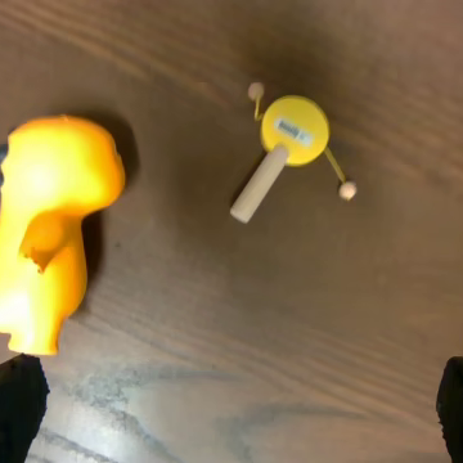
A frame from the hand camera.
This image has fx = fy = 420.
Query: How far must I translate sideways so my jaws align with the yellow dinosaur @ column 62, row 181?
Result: Close to 3.8 in to the left.
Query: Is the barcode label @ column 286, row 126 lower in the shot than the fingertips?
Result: No.
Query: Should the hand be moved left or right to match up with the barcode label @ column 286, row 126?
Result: The answer is right.
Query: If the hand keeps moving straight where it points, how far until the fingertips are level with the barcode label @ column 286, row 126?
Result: 9.1 in ahead.
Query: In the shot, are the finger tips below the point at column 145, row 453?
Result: No.
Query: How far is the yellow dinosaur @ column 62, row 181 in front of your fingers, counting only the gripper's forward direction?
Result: The yellow dinosaur @ column 62, row 181 is 5.9 in ahead.
